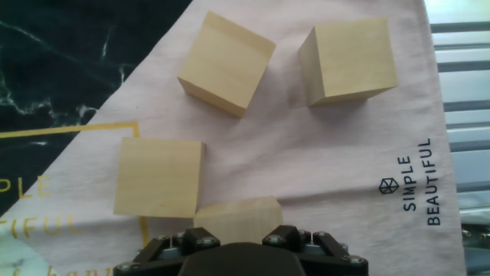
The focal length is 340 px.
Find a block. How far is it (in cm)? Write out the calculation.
Position in the image: (230, 53)
Edges: (191, 48), (258, 80)
Apparent size = √((258 - 191)² + (80 - 48)²) = 74 px
Real size ≈ 5.8 cm
Distance from the camera = focal length · real size / apparent size = 340 · 5.8 / 74 = 26.6 cm
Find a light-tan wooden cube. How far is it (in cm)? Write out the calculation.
Position in the image: (161, 163)
Edges: (118, 175), (198, 180)
Apparent size = √((198 - 118)² + (180 - 175)²) = 80 px
Real size ≈ 6.0 cm
Distance from the camera = focal length · real size / apparent size = 340 · 6.0 / 80 = 25.5 cm
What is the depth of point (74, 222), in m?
0.308
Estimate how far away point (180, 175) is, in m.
0.262
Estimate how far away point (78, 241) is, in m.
0.308
